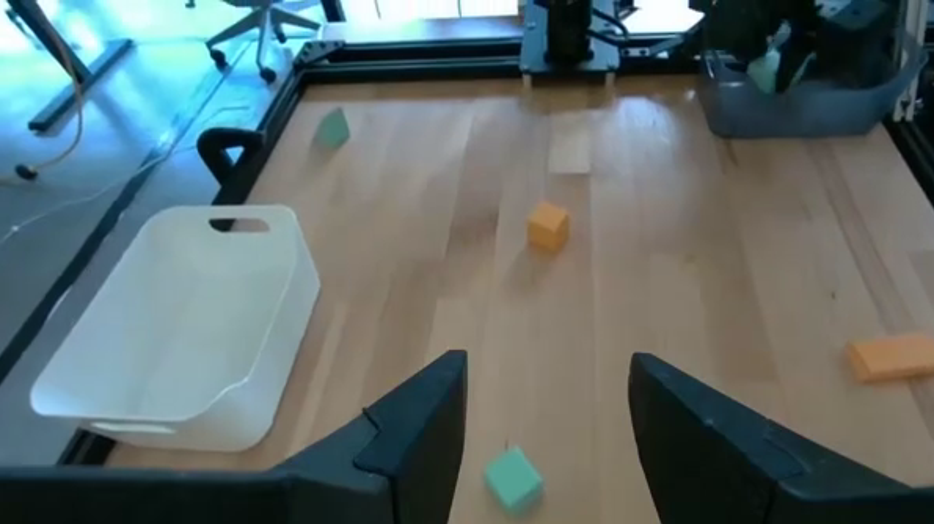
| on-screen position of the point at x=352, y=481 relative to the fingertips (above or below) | Below. |
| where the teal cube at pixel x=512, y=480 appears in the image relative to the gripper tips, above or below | Below. |
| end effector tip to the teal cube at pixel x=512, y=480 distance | 257 millimetres. |
